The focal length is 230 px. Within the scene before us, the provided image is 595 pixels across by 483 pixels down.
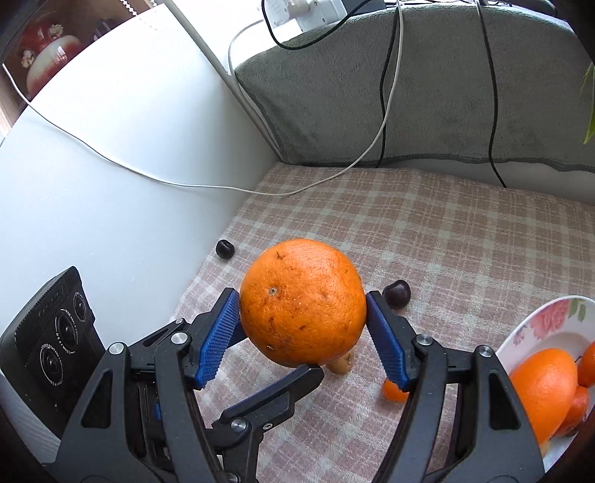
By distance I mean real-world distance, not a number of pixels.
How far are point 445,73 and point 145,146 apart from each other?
36.7cm

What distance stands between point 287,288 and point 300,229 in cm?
18.7

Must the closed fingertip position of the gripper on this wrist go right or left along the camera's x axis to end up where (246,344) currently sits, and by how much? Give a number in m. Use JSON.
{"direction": "left", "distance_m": 0.056}

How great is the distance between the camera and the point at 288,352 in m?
0.10

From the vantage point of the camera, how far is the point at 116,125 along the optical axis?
20.5 centimetres

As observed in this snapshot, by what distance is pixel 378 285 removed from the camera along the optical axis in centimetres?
19.8

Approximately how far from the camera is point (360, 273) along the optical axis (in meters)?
0.21

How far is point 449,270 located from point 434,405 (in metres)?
0.16

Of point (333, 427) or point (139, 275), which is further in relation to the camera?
point (139, 275)

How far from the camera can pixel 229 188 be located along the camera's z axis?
0.36 meters

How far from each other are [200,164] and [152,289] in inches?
8.09

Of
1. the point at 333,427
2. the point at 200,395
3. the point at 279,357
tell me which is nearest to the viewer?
the point at 279,357

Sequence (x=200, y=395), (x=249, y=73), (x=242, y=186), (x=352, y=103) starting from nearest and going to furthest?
1. (x=200, y=395)
2. (x=352, y=103)
3. (x=249, y=73)
4. (x=242, y=186)

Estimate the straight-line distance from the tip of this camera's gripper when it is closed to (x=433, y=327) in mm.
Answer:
116

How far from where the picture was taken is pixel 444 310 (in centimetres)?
15.3

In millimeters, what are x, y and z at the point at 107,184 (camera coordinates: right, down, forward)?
(-250, -66, 217)

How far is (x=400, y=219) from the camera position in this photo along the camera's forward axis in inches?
8.87

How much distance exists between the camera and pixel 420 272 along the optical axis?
0.18m

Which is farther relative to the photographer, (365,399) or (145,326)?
(145,326)

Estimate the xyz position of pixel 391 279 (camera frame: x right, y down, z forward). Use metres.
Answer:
(0.085, 0.040, 0.195)

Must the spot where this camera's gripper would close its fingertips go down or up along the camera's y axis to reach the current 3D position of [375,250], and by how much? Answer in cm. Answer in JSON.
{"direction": "up", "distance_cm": 2.2}

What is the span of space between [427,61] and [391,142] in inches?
4.82

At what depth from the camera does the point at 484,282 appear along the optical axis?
0.15 meters

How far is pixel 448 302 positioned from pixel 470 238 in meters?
0.07

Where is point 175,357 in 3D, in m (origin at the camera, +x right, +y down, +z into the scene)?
(-0.041, 0.041, 0.061)

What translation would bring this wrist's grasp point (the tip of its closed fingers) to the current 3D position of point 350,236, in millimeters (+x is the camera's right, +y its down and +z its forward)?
(55, -35, 116)

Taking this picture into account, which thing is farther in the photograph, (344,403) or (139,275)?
(139,275)
